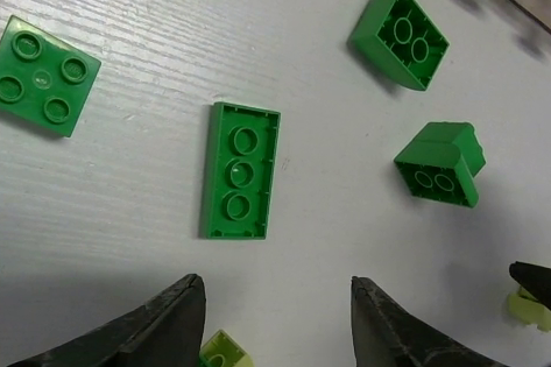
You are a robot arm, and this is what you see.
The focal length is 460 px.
To align with the gripper, the bright green lego at (39, 79) must be shifted in the image frame to the right.
Moving the bright green brick at (244, 132) over to the bright green lego at (39, 79) requires a horizontal shift in the frame to the left.
